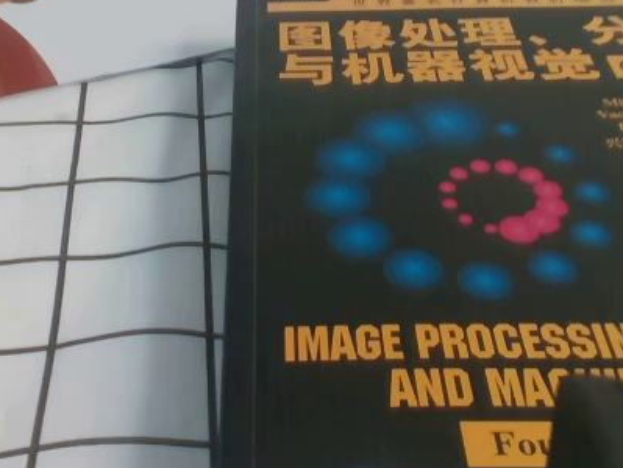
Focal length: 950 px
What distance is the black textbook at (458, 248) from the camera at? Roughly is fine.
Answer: 27 cm
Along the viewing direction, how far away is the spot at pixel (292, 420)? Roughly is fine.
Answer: 23 cm
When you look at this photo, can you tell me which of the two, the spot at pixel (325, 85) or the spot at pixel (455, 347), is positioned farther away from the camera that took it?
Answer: the spot at pixel (325, 85)
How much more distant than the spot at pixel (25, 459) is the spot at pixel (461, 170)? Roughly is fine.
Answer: 4 cm
